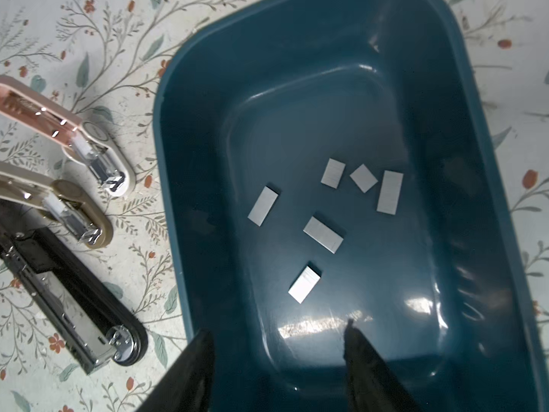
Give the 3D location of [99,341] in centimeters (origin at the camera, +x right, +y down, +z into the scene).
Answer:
(-14.0, 10.1, 21.1)

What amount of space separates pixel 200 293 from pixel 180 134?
0.304 ft

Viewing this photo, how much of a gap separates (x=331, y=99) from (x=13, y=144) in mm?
322

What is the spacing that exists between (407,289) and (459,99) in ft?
0.379

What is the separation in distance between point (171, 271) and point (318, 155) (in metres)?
0.154

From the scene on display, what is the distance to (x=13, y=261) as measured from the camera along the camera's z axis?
22.9cm

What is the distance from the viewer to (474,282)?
0.455 ft

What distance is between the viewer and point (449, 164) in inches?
5.32

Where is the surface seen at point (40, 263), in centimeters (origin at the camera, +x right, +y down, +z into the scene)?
(-20.6, 4.7, 23.2)

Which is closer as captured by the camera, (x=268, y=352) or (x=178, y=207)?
(x=178, y=207)

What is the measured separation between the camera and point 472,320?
0.494 ft

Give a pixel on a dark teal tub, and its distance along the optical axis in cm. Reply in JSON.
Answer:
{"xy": [481, 172], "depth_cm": 11.1}

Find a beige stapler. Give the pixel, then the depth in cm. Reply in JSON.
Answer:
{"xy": [31, 195], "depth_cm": 22.3}

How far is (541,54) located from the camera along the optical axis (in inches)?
6.15

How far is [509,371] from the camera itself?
12.0cm

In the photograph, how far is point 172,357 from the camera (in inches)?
8.92

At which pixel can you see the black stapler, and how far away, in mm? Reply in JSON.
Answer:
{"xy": [58, 287], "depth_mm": 225}

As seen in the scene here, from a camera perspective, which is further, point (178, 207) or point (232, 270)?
point (232, 270)

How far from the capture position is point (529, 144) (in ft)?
0.520

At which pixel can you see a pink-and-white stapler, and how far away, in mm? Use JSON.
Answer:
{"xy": [58, 129], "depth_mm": 214}

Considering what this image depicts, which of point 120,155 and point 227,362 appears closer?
point 227,362

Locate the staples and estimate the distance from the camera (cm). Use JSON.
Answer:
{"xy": [322, 234], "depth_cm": 18.5}
